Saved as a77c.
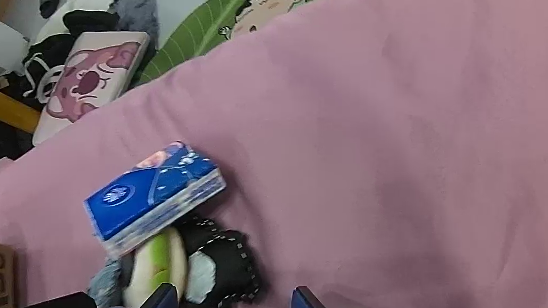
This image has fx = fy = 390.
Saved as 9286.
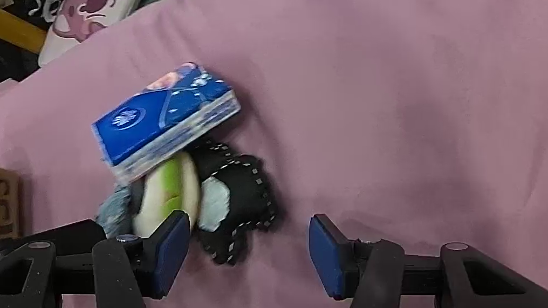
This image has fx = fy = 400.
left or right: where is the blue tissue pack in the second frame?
left

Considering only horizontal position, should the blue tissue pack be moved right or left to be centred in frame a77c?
right

